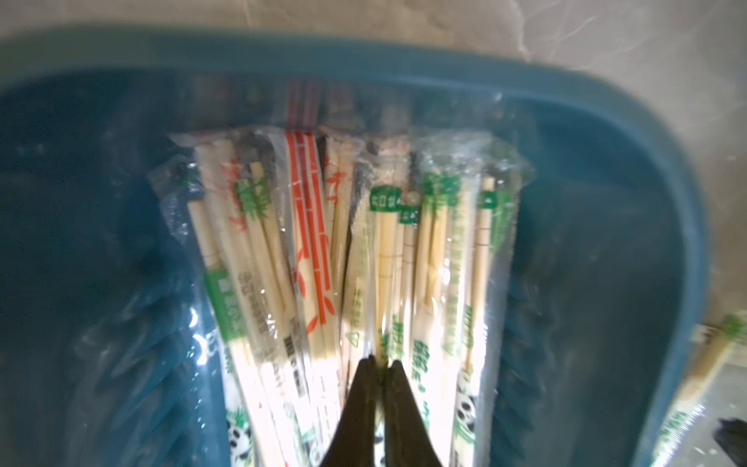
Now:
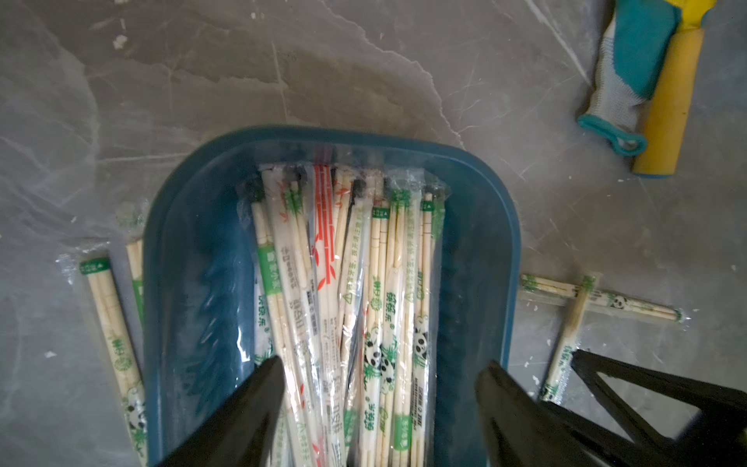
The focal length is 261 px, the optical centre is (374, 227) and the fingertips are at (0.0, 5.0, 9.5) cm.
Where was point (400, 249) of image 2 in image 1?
[438, 275]
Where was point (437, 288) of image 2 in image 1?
[496, 327]
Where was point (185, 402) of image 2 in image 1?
out of view
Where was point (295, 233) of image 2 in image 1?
[261, 249]
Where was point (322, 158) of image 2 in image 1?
[301, 120]
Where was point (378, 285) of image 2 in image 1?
[400, 328]
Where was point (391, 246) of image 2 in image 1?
[423, 269]
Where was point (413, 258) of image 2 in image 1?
[459, 288]
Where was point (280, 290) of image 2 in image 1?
[245, 334]
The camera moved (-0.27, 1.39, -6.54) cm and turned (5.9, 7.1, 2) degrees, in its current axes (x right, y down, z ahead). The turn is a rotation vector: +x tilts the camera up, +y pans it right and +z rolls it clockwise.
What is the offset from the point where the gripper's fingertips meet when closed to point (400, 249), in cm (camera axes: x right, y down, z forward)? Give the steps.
Match in image 1: (438, 275)
Lens distortion: small
Without the rotation = (438, 275) rotated by (-5.9, -7.1, -2) degrees = (408, 300)
Parallax in y = 300 - 249 = 51 px
Pixels from centre = 300 - 227 = 73 px
Depth = (focal length · move down - pixels from centre · move ahead) / parallax = (261 · 1.39 - 73 · (-6.54)) / 51 = (362.79 - (-477.42)) / 51 = 840.21 / 51 = 16.5 cm
Right of the camera = (x - centre x) · depth / focal length = (400 - 374) · 16.5 / 261 = 1.6 cm
Down from the camera = (y - centre y) · depth / focal length = (249 - 227) · 16.5 / 261 = 1.4 cm
Offset = (right, down, depth) - fingertips = (1.6, 1.4, 16.5) - (0.0, 5.0, 9.5) = (1.6, -3.6, 7.0) cm
Is that point where the fingertips would close? no
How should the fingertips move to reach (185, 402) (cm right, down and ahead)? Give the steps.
Match in image 1: out of view, so can't triangulate
Depth ≈ 11.9 cm
Right of the camera ≈ -8.7 cm
Down from the camera ≈ 7.5 cm
Offset = (right, down, depth) - fingertips = (-8.7, 7.5, 11.9) - (0.0, 5.0, 9.5) = (-8.7, 2.5, 2.4) cm
Is that point where the fingertips would close? no
